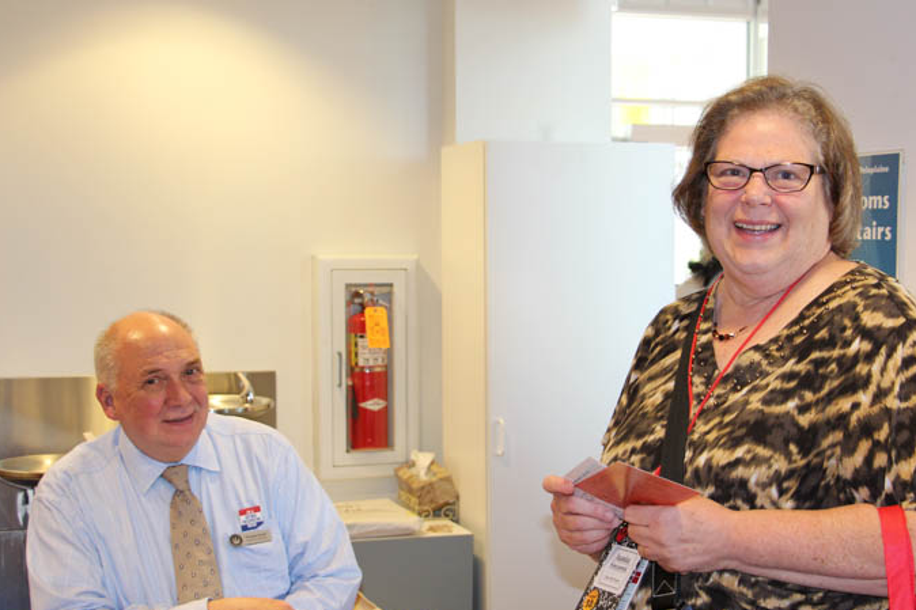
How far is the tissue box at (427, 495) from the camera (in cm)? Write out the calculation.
Endpoints: (397, 492), (458, 492)
Physical span ≈ 25.9 cm
Span in pixels = 458 − 397 = 61 px
Focal length ≈ 1090 px
Depth = focal length × physical span / span in pixels = 1090 × 25.9 / 61 = 462.8 cm
